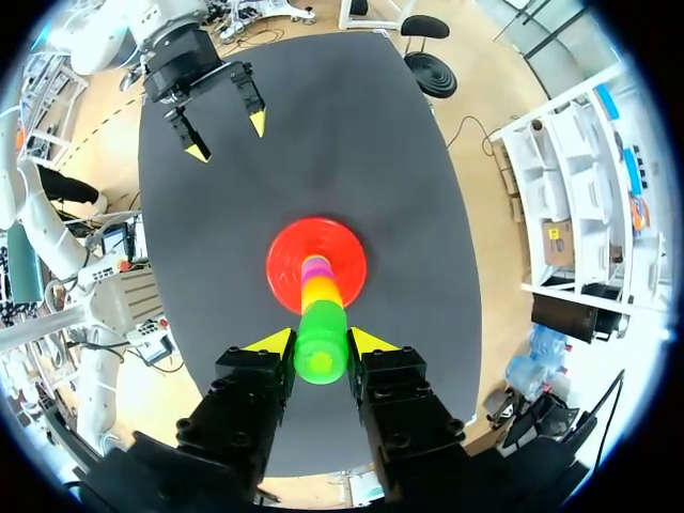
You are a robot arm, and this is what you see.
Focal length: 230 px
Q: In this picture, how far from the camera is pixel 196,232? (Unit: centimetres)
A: approximately 38.1 centimetres
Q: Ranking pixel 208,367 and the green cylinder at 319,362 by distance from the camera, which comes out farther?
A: pixel 208,367
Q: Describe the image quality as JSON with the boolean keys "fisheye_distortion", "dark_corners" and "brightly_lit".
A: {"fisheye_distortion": true, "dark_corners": true, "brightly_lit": true}
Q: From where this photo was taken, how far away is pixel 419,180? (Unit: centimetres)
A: approximately 39.4 centimetres
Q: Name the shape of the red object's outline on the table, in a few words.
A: Round, like a disc
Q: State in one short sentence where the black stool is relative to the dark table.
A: The black stool is next to the dark table, just beyond its upper right edge.
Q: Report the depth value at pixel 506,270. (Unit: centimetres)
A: approximately 116.2 centimetres
